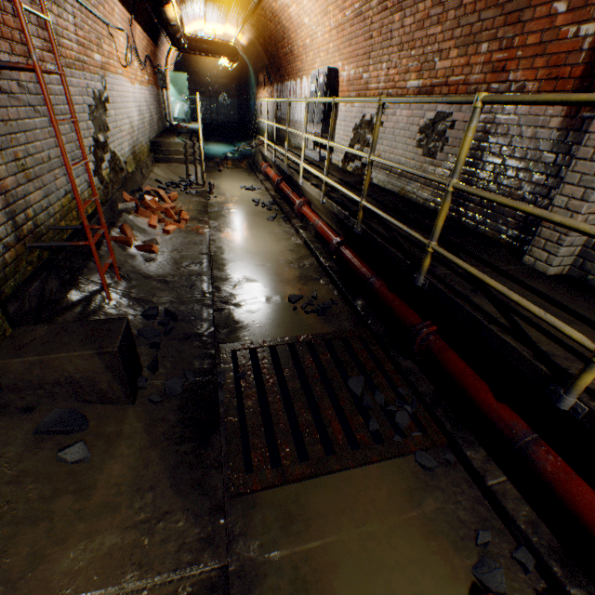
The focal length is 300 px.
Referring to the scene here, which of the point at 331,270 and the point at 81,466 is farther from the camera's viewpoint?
the point at 331,270

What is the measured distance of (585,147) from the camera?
230 cm

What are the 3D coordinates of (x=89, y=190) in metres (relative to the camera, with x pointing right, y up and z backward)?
(-2.75, 1.42, -3.94)

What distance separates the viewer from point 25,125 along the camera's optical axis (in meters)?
2.62

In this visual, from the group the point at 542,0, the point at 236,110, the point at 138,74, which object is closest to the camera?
the point at 542,0

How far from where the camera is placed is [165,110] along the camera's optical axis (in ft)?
39.3

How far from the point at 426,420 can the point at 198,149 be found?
9.40 metres

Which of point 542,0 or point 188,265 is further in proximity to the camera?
point 188,265

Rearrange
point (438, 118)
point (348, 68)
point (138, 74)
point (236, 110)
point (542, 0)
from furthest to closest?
point (236, 110) → point (138, 74) → point (348, 68) → point (438, 118) → point (542, 0)

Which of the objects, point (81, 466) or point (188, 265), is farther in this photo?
point (188, 265)

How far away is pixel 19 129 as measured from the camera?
254 cm

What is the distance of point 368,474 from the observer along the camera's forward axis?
204 cm

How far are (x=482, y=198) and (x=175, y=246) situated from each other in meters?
4.04

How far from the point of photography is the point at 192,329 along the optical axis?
298cm

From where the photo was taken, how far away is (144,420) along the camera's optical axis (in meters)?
2.07

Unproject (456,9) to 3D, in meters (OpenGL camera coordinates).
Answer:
(1.86, 3.35, -3.47)

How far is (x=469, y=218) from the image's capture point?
12.0ft

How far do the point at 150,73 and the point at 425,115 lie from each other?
359 inches

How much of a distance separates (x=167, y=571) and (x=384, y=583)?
111 cm

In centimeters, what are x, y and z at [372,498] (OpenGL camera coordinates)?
(48, -130, -192)

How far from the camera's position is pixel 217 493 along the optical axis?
176 centimetres

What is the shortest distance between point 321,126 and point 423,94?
350 centimetres

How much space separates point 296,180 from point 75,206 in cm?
374
